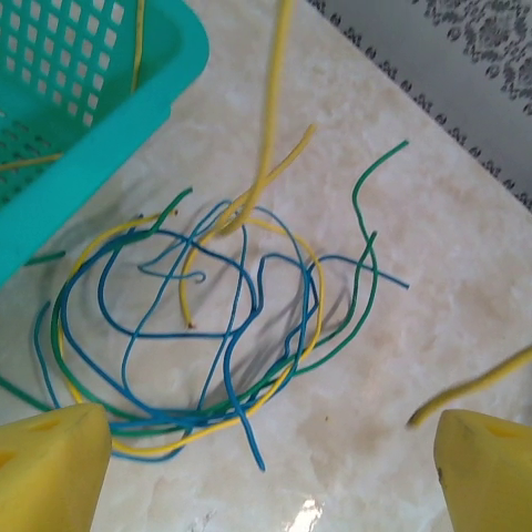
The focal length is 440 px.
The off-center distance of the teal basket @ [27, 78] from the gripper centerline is 14.7 cm left.
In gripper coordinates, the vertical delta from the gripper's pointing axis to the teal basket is 6.2 cm up.
